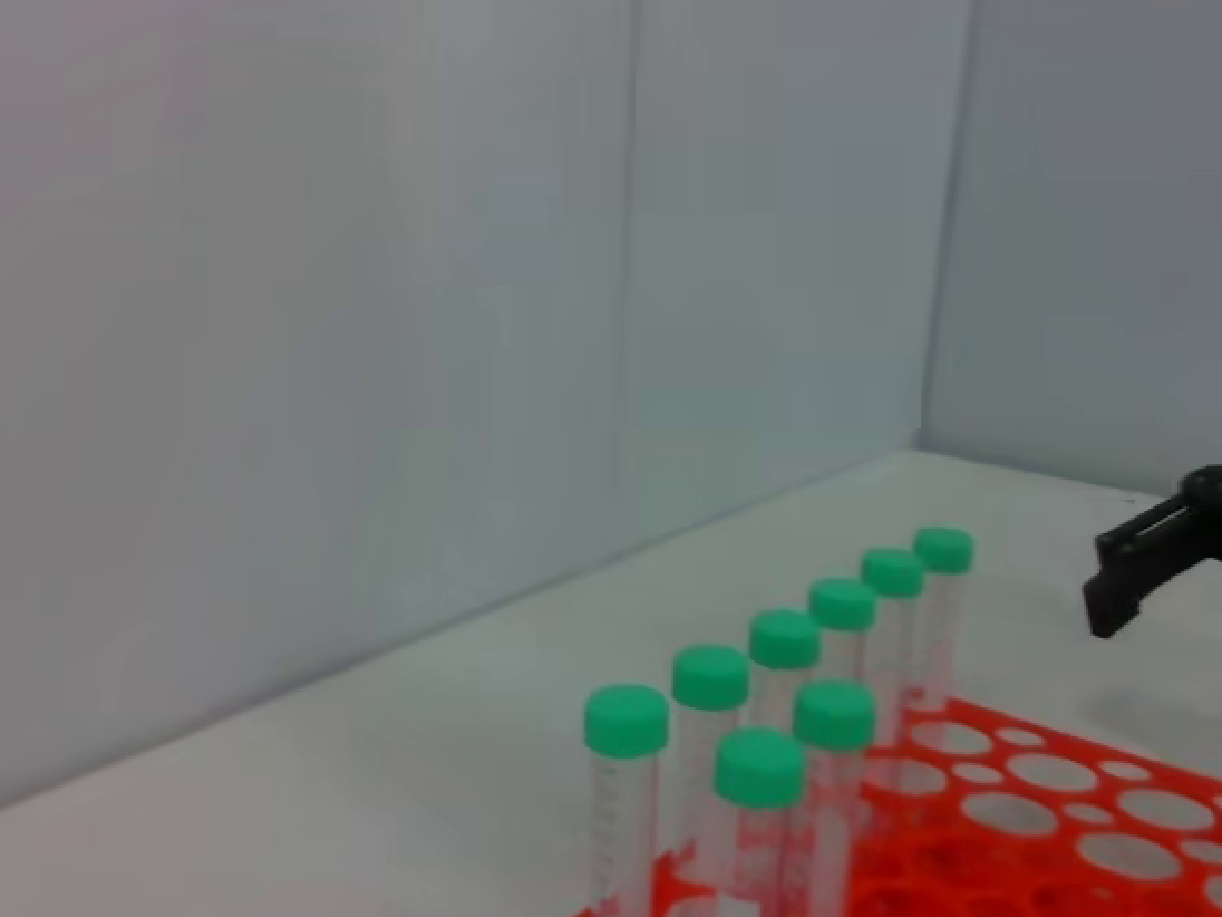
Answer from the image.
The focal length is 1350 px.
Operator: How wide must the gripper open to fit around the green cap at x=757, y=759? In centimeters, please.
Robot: 1.9 centimeters
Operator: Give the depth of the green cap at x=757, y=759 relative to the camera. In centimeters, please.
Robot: 30.6 centimeters
